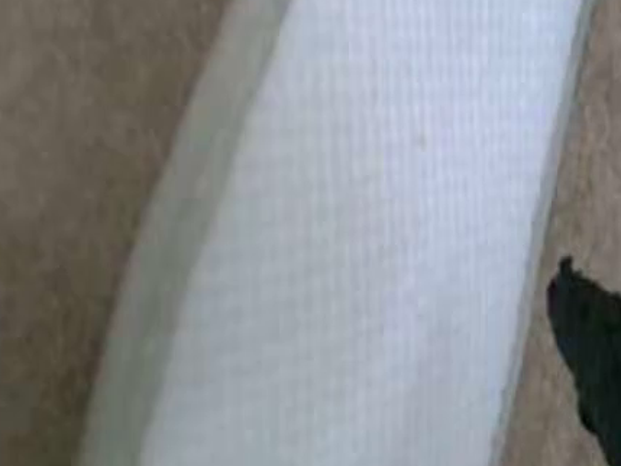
> ok so the point at column 65, row 57 and the point at column 608, row 110, which one is further away from the camera in this shot
The point at column 608, row 110.
> ok so the point at column 520, row 348 and the point at column 51, row 223, which one is further away from the camera in this shot
The point at column 520, row 348.
> Estimate the distance between the camera and the point at column 119, row 154.
17.4 centimeters.
> How far back from the lens is the point at column 191, row 51?
18.3 centimeters.
